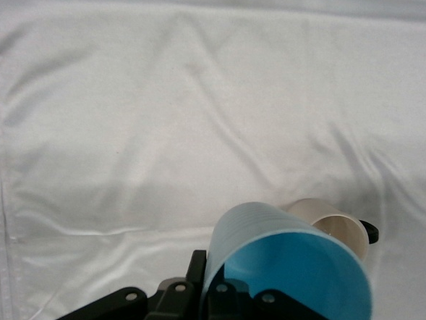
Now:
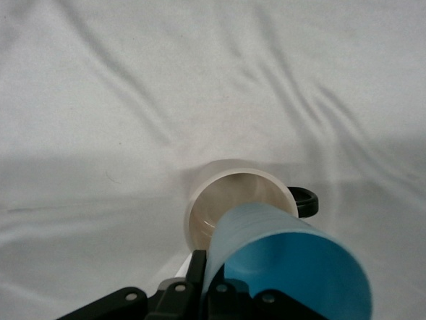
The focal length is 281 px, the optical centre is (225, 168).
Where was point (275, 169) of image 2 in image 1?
[342, 205]
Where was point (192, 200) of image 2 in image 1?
hidden
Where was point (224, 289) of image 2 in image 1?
on the gripper
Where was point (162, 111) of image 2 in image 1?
[267, 164]
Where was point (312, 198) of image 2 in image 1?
[374, 230]
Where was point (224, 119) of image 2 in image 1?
[309, 170]
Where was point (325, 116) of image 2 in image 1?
[379, 169]
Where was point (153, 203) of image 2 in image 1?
hidden
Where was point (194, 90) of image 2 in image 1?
[290, 150]
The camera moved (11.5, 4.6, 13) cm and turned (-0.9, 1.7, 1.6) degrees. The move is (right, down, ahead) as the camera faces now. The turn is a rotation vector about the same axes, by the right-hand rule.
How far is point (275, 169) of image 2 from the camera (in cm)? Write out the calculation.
In image 1: (342, 205)
Lens distortion: small
With the camera's turn undone = (342, 205) rotated by (0.9, -1.7, -1.6) degrees = (333, 197)
Shift in x = 333 - 275 = 58 px
Pixels from centre = 333 - 225 = 108 px
Depth = (focal length * move right - pixels from centre * move ahead) / shift = (281 * 11.5 - 108 * 13) / 58 = (3231.5 - 1404) / 58 = 1827.5 / 58 = 31.5 cm
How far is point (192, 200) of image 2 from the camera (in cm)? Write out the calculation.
In image 1: hidden, so can't triangulate
Depth by eye ~ 22.5 cm
